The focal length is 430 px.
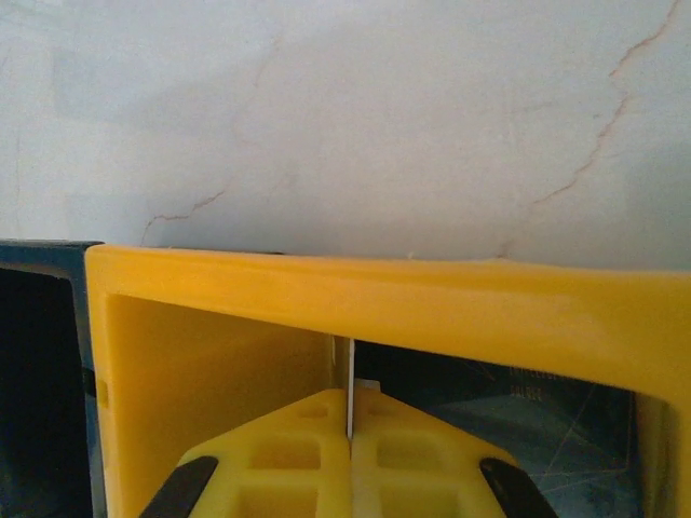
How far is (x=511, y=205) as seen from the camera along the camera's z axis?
0.374ft

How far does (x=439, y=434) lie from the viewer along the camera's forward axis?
70 mm

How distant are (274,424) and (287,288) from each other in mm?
28

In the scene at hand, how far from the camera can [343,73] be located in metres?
0.143

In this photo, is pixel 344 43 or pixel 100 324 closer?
pixel 100 324

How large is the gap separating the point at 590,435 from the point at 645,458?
0.041 feet

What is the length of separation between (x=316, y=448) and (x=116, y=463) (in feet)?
0.198

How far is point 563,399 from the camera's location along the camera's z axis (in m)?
0.108

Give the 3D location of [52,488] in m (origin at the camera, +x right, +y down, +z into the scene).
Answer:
(-0.132, 0.104, 0.191)

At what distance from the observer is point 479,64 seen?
0.115 m

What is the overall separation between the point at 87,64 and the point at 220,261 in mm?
262

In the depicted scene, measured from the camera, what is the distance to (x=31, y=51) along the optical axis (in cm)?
31.0

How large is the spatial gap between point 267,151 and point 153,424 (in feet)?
0.353

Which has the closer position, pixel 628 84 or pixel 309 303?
pixel 309 303

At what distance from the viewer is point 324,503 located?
0.173ft

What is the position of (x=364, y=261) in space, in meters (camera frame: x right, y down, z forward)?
(0.003, 0.000, 0.056)

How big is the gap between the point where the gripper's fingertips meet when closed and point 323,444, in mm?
27

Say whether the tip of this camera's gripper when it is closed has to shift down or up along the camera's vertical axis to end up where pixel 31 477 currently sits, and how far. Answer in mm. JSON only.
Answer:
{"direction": "down", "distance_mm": 63}

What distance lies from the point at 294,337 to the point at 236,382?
2.3 centimetres

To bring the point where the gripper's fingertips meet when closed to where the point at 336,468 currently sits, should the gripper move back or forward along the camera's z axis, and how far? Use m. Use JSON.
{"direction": "back", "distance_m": 0.034}

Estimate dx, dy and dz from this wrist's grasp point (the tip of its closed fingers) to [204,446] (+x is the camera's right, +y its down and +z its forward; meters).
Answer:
(-0.023, -0.004, -0.028)

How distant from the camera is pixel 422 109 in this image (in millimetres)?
127

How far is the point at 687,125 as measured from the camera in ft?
0.296

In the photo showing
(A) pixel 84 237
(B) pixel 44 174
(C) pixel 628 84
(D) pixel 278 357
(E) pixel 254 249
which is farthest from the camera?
(B) pixel 44 174

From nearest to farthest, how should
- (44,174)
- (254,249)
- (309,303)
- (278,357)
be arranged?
1. (309,303)
2. (278,357)
3. (254,249)
4. (44,174)

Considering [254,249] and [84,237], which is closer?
[254,249]

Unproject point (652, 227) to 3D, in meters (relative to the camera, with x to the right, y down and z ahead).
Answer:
(0.070, -0.007, 0.095)
